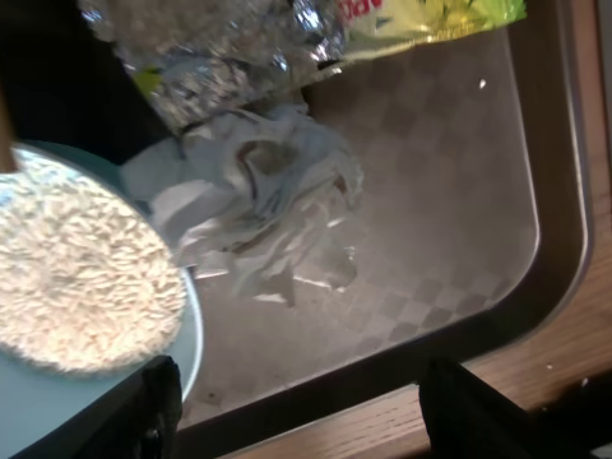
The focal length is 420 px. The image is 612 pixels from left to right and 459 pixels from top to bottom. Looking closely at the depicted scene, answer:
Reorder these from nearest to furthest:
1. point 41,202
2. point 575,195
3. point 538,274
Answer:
point 41,202 < point 575,195 < point 538,274

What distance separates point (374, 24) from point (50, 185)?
125 millimetres

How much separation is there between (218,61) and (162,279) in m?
0.081

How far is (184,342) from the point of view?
0.151 m

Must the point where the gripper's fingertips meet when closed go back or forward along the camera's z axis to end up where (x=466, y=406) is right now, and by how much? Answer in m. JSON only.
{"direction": "back", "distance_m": 0.024}

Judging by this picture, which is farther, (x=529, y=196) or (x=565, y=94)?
(x=529, y=196)

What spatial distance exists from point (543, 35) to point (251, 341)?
0.552 feet

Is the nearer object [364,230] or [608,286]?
[364,230]

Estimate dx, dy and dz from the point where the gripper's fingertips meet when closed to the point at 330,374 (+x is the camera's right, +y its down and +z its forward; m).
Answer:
(0.015, 0.037, 0.109)

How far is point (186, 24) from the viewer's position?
0.392 feet

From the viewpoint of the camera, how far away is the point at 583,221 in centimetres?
17.3

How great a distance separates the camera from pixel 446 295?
195mm

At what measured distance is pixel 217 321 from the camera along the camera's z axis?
0.607ft

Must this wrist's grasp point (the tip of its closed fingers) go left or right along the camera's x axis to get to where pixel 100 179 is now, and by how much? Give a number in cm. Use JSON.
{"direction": "left", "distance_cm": 5.1}

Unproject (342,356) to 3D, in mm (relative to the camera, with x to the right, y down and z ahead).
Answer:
(17, 62, 202)

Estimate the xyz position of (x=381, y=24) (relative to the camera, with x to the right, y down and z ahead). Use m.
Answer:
(0.024, -0.065, 0.132)

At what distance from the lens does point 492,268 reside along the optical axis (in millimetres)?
192

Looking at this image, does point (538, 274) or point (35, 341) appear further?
point (538, 274)

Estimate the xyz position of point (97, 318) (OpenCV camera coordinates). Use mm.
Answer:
(-78, 33, 152)

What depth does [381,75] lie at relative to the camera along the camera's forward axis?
153 mm

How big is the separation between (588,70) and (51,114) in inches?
8.01

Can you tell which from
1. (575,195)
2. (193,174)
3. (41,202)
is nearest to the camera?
(193,174)

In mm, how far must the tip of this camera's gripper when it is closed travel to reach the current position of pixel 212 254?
40

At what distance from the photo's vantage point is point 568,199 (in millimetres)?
172

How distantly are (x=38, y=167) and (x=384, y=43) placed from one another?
0.126 m

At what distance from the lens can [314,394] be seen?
0.666 feet

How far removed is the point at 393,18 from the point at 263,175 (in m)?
0.069
